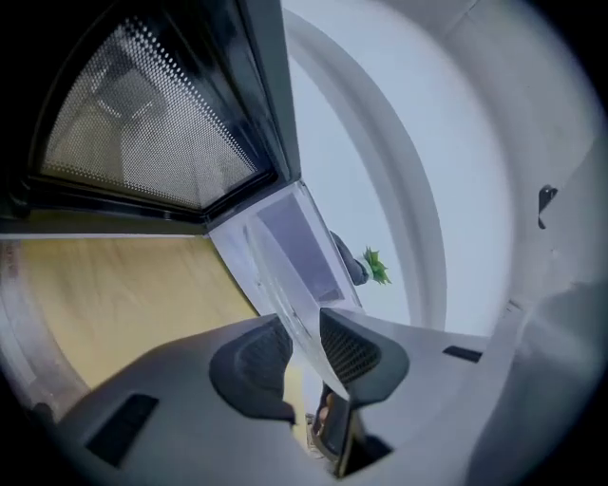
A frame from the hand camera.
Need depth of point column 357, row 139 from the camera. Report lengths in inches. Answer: around 21.9 inches
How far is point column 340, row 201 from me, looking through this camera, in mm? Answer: around 600 millimeters
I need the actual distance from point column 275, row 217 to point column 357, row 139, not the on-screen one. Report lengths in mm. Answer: around 583 millimeters
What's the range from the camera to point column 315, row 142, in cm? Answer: around 55.2 centimeters
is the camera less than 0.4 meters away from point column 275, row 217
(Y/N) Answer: Y
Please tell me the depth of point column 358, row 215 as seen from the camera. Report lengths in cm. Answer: around 61.4 centimeters
